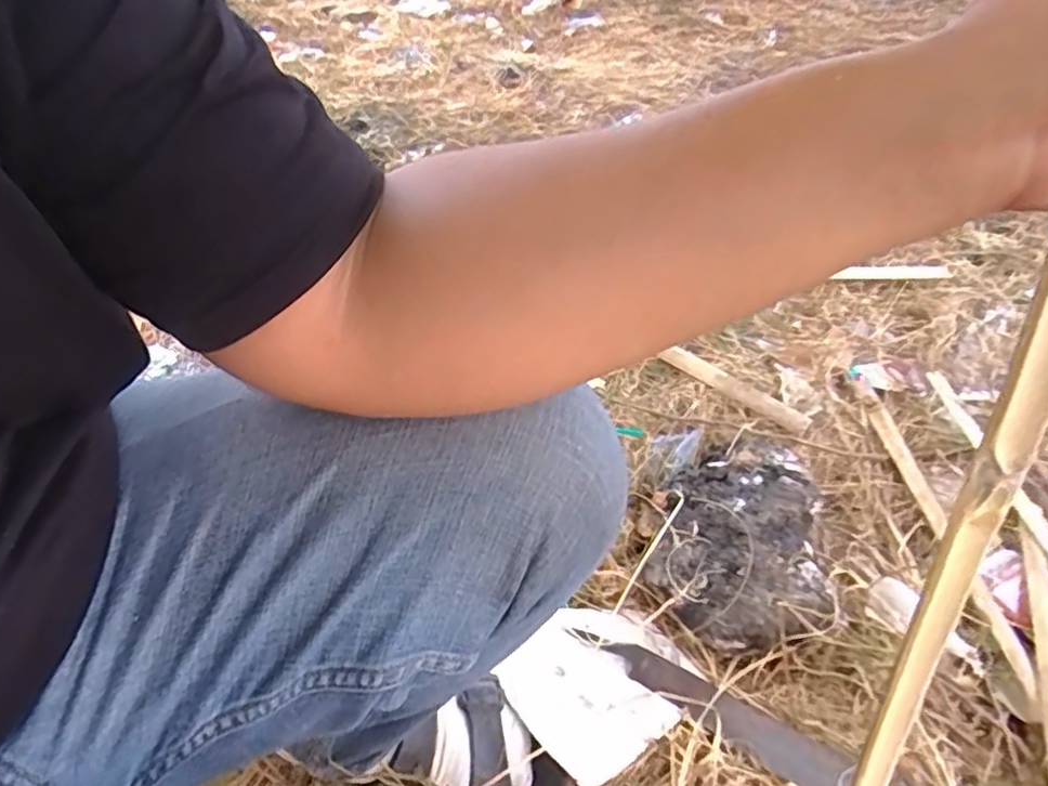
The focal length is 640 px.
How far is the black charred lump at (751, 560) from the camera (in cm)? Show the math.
Opposite edges: (738, 440), (738, 654)
True size ≈ 22.0 cm
Size in pixels = 654 − 440 = 214 px
Distance from the camera = focal length × true size ÷ size in pixels = 640 × 22.0 ÷ 214 = 65.8 cm
